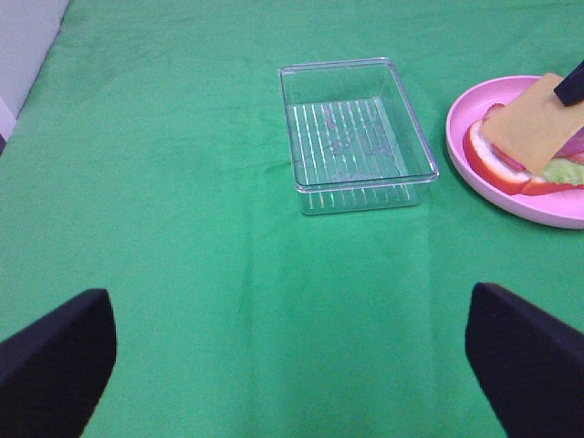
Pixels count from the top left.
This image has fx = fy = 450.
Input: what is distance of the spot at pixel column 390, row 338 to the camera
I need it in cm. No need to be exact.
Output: 37 cm from the camera.
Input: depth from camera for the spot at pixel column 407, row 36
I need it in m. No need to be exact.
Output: 0.65 m or so.
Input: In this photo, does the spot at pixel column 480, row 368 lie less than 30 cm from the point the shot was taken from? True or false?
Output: true
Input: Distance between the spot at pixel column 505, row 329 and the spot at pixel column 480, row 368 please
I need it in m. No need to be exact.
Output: It comes to 0.02 m.
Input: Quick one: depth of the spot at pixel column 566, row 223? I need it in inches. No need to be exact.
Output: Maybe 16 in.
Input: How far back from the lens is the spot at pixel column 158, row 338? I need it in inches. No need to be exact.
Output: 15 in from the camera.
